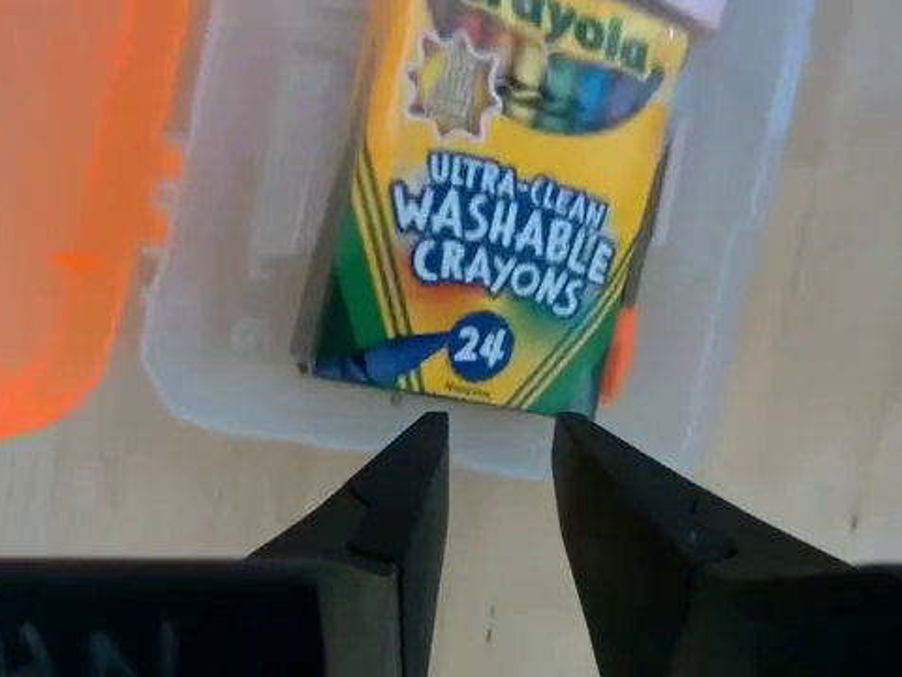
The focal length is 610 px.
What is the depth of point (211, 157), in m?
0.15
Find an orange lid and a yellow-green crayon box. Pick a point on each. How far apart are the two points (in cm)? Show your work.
Orange lid: pixel (6, 158), depth ≈ 13.9 cm
Yellow-green crayon box: pixel (515, 94), depth ≈ 13.5 cm
Difference across the image ≈ 11.8 cm
Depth difference = 13.9 − 13.5 = 0.4 cm
Distance = √(difference across the image² + depth difference²) = √(11.8² + 0.4²) = 11.8 cm
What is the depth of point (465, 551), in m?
0.18
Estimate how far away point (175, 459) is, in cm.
15.7
